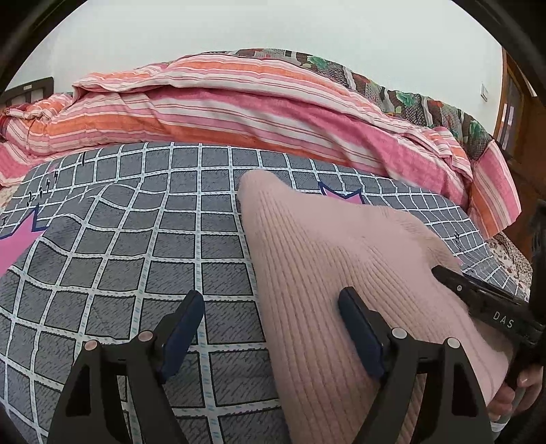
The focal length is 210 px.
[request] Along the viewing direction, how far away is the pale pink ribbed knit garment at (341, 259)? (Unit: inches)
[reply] The pale pink ribbed knit garment at (341, 259) sits about 5.5 in away.
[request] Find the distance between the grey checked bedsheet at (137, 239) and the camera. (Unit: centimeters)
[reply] The camera is 16.5 cm from the grey checked bedsheet at (137, 239).
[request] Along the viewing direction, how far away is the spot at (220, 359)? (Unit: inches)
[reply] Close to 3.9 in.
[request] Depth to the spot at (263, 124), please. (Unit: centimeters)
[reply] Close to 32.4 cm.
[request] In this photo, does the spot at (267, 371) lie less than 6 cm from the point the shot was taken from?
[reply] no
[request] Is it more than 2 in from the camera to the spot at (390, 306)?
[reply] yes
